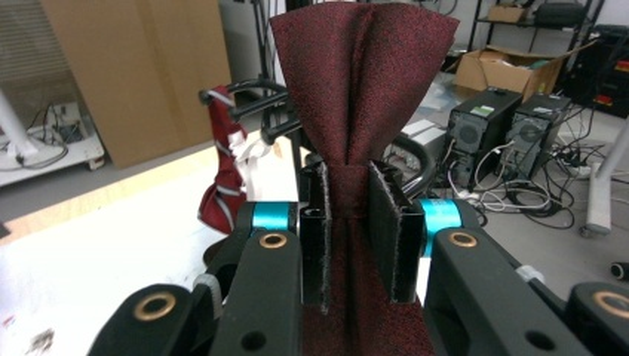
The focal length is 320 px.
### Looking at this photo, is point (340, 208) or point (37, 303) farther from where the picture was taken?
Point (37, 303)

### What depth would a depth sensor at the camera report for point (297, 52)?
Roughly 8.8 centimeters

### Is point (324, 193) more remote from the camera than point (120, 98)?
No

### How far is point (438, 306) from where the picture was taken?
Roughly 6.8 centimeters

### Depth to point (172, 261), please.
Roughly 35.9 centimeters

